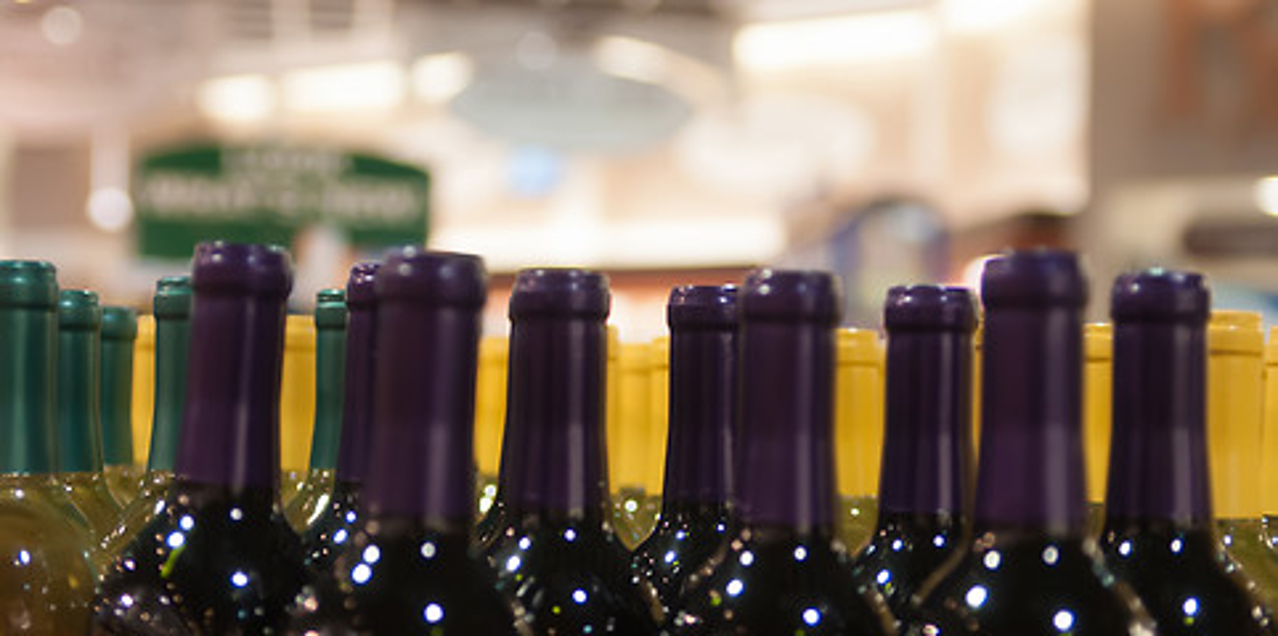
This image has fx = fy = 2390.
| point-to-point distance the wine bottle at column 924, row 441–pixel column 629, row 459 | 182 millimeters |
| more remote of the wine bottle neck at column 1032, row 422 and pixel column 629, row 459 | pixel column 629, row 459 |
| the wine bottle at column 924, row 441 camera depth | 814 millimeters |
| the green glass bottle at column 163, row 409 vs pixel column 820, row 369 nearer | pixel column 820, row 369 |
| pixel column 709, row 422 depth | 834 millimeters |
| camera range to pixel column 303, row 382 | 930 millimeters |
